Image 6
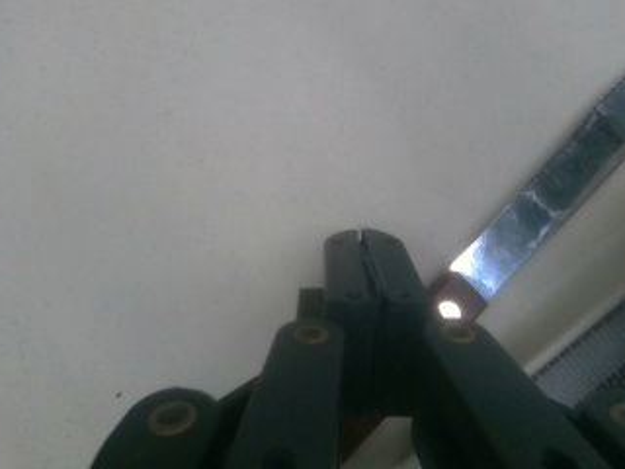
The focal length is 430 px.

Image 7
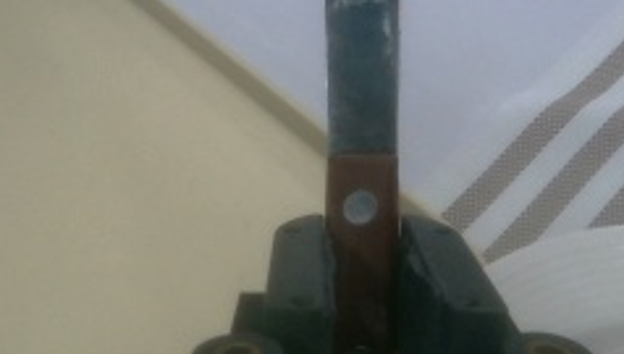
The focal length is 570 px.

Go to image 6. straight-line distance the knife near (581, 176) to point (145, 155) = 12.7 cm
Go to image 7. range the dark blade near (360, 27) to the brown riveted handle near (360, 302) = 4.4 cm
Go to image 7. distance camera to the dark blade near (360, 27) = 9.3 cm
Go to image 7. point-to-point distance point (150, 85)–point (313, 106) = 7.6 cm
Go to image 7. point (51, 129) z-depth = 25.6 cm
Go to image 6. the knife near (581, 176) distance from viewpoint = 12.2 cm
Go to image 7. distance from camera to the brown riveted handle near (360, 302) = 8.8 cm
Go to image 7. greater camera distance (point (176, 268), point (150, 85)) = point (150, 85)
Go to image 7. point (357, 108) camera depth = 9.3 cm
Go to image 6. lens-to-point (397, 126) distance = 12.4 cm
